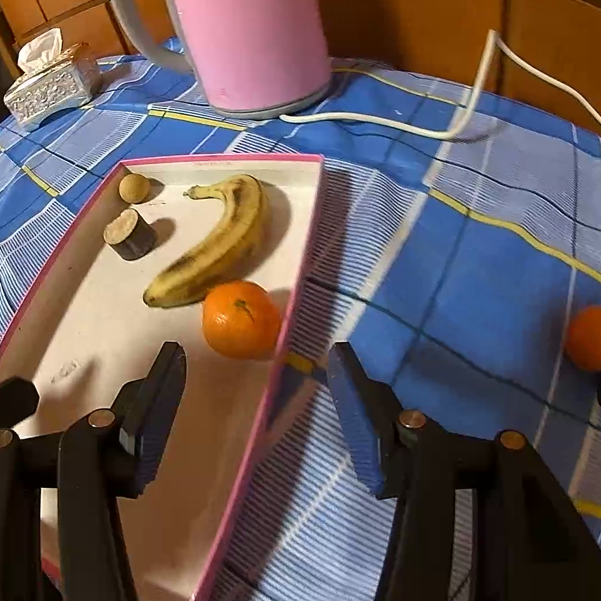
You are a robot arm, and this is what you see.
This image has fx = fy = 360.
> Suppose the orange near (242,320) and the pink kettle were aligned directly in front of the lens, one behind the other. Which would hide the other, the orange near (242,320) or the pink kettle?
the orange
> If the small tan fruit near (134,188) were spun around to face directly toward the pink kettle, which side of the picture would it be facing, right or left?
right
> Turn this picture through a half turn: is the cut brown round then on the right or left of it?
right
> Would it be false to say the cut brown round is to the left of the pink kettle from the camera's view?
no
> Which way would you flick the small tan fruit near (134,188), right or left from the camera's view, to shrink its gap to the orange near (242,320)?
right
